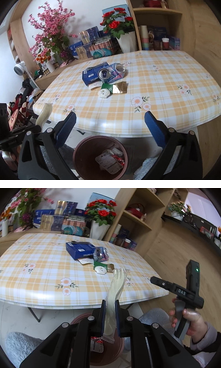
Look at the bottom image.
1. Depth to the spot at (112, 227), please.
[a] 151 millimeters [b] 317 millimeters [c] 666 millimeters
[c]
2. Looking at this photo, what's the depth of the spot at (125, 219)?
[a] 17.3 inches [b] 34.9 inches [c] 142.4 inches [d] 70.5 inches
[b]
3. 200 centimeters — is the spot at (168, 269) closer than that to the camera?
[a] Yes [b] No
[a]
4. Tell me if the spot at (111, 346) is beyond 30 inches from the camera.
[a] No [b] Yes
[a]
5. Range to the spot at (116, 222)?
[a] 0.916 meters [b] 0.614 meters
[b]
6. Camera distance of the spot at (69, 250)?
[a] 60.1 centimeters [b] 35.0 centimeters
[b]
